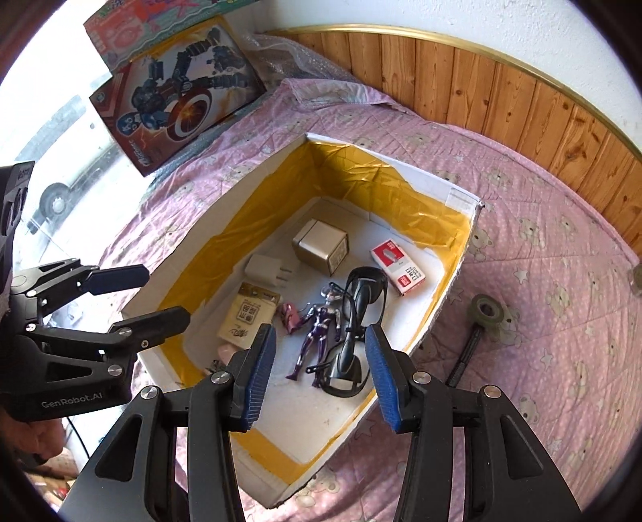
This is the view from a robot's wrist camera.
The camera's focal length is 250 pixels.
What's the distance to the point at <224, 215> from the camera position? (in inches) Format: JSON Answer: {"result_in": 10.2}
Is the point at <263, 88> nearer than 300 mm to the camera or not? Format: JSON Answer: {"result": false}
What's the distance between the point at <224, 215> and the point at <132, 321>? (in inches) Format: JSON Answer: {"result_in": 7.0}
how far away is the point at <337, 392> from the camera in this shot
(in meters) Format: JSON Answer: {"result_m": 0.223}
